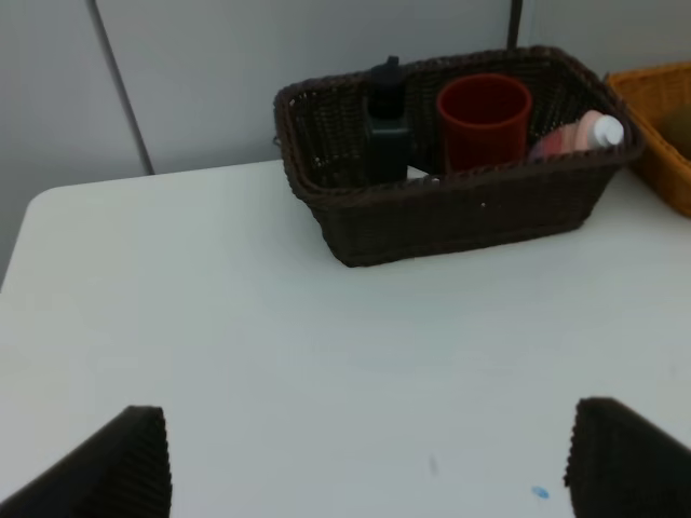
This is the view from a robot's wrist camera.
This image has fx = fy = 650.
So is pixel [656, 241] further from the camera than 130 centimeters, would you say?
no

